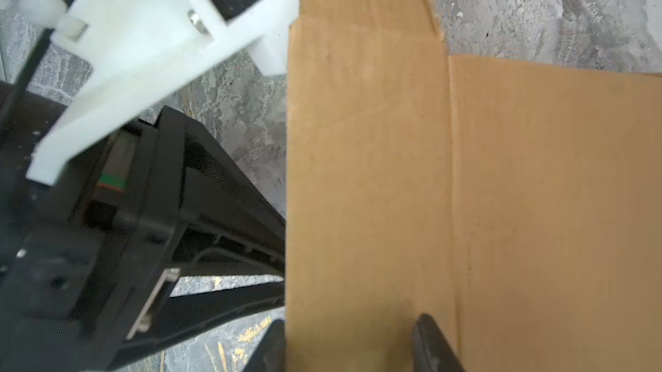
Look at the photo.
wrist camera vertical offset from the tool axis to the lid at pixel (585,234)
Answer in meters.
0.002m up.
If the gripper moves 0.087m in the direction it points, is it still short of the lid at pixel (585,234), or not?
Nope.
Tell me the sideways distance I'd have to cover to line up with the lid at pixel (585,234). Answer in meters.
0.080m right.
